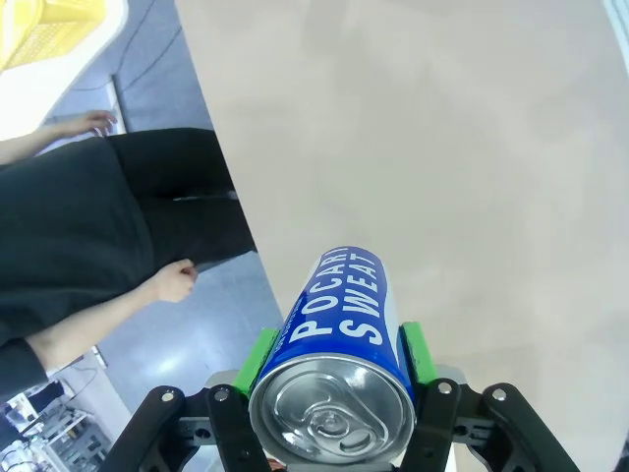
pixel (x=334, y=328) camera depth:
4.2 inches
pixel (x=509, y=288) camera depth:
17.0 inches
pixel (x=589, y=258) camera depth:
14.8 inches
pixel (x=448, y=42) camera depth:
14.5 inches
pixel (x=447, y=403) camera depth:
3.5 inches
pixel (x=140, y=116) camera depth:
67.1 inches
